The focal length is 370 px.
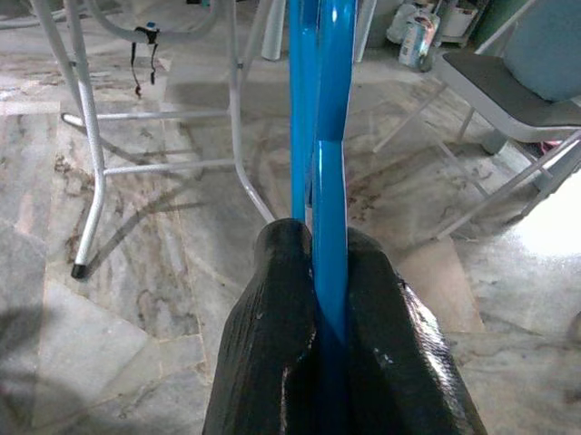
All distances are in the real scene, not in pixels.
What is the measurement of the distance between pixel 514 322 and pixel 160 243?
925mm

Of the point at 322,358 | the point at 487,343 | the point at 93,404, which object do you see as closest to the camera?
the point at 322,358

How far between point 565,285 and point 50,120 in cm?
158.3

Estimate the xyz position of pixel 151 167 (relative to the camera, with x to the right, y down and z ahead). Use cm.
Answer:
(-32.9, -11.3, 85.5)

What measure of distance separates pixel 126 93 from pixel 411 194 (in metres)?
0.981

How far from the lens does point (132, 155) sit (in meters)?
1.038

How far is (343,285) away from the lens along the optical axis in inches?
2.58

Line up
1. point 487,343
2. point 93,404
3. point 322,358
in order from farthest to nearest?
1. point 487,343
2. point 93,404
3. point 322,358

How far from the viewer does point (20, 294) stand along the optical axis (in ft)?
2.468

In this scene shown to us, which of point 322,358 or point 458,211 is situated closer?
point 322,358

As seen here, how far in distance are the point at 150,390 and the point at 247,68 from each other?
0.694m

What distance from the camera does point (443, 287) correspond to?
97.1cm

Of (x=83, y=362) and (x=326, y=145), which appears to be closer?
(x=326, y=145)

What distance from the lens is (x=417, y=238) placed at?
104.8cm

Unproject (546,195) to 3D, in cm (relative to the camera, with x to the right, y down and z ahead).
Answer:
(80.5, -6.5, 117.4)

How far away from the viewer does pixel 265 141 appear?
1174 millimetres

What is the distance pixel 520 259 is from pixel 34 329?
1259 mm

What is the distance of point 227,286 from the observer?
84.1 centimetres

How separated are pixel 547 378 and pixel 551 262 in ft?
1.315

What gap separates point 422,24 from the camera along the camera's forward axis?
1644 millimetres

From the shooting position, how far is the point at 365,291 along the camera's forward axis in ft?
0.212

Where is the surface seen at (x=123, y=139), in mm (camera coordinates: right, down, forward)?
(-494, -223, 1070)
